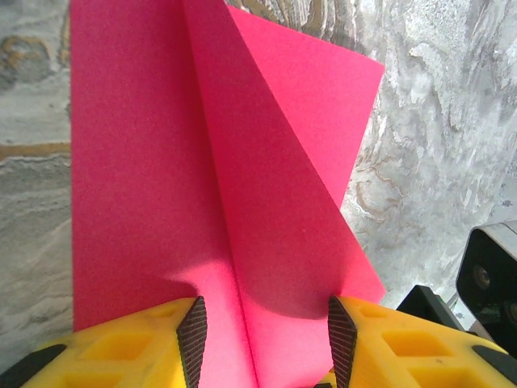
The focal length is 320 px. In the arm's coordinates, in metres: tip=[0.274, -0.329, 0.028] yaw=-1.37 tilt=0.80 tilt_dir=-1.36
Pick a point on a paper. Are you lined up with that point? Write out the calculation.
Paper: at (220, 119)
Spot straight below the gripper: (258, 307)
Error right in the image ≈ -0.006 m
Error up in the image ≈ 0.056 m
Image right, in the arm's axes = (cos(yaw), sin(yaw)) = (cos(-1.37), sin(-1.37)) = (0.199, -0.980)
Image up, in the arm's axes = (-sin(yaw), cos(yaw)) = (0.980, 0.199)
Move = error right × image right + error up × image up = -0.006 × (0.199, -0.980) + 0.056 × (0.980, 0.199) = (0.054, 0.017) m
New position = tip + move = (0.274, -0.329) + (0.054, 0.017) = (0.328, -0.312) m
Distance to move = √(0.054² + 0.017²) = 0.057 m
Lined up (within 0.02 m)? 0.057 ≥ 0.02, so no
